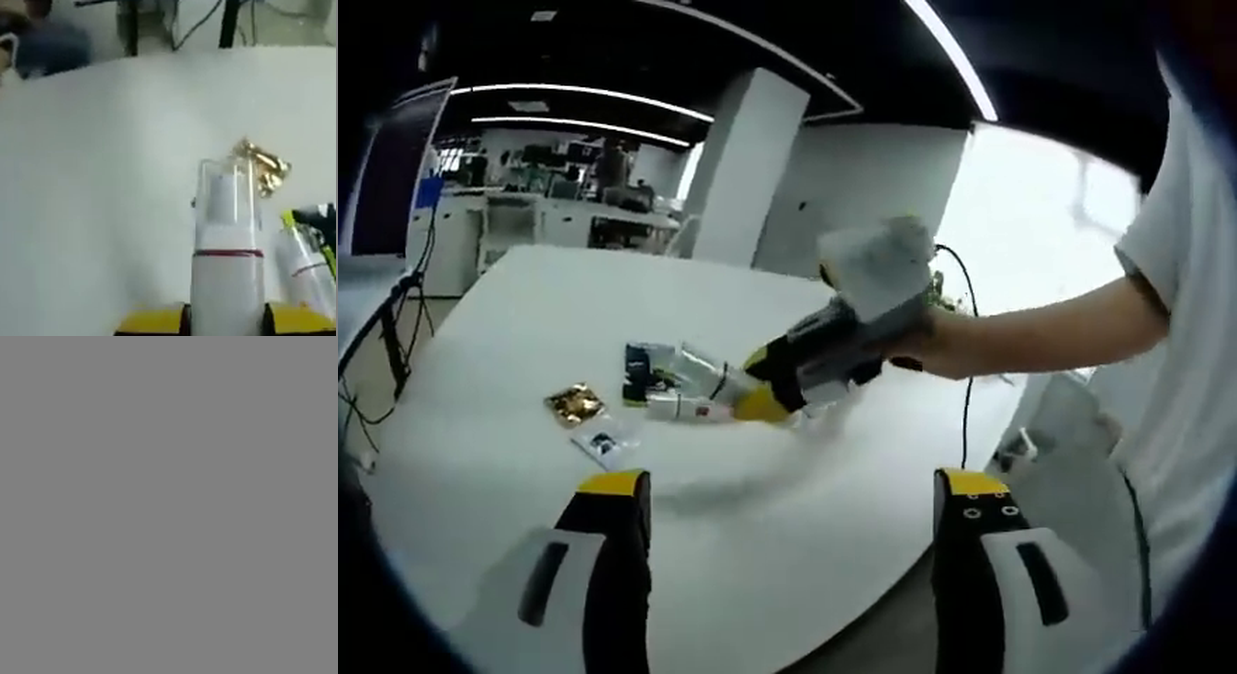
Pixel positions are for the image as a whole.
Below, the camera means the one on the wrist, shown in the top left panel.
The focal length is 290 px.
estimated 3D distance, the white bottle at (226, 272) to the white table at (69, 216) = 19.7 centimetres
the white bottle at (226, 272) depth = 10.2 centimetres
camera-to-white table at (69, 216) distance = 26.2 centimetres
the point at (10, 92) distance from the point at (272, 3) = 348.9 centimetres
